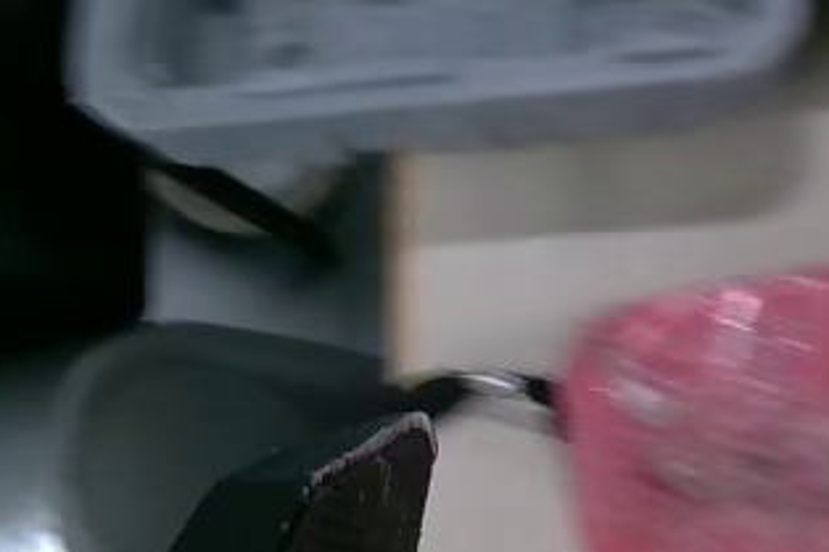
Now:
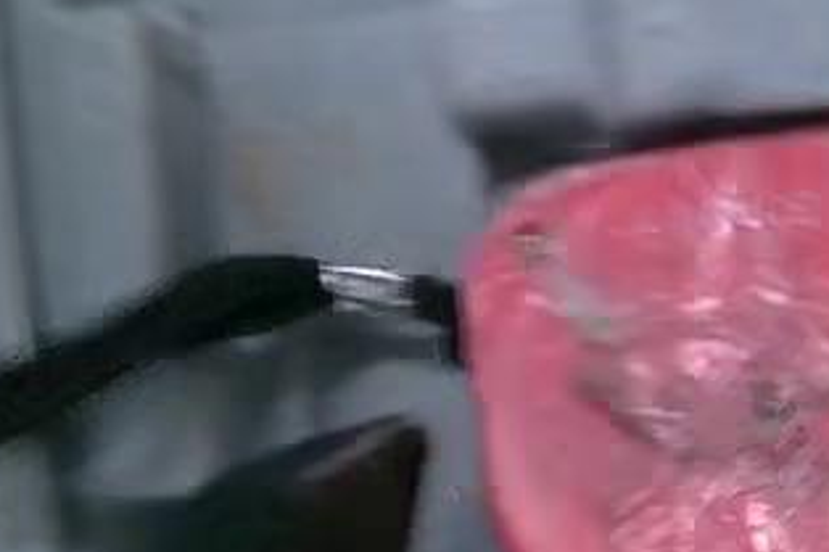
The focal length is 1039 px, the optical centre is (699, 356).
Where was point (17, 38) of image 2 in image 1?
out of view
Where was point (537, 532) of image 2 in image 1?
moved
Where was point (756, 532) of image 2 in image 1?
moved
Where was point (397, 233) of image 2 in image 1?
out of view
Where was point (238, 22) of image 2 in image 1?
out of view
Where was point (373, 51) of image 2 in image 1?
out of view
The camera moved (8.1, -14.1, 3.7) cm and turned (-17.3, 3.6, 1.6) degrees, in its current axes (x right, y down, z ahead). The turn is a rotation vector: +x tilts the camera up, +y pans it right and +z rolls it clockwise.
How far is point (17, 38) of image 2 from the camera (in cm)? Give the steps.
Match in image 1: out of view, so can't triangulate
Estimated depth: about 11.2 cm
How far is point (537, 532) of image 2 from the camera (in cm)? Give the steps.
Match in image 1: it moved, so can't triangulate
Estimated depth: about 9.4 cm
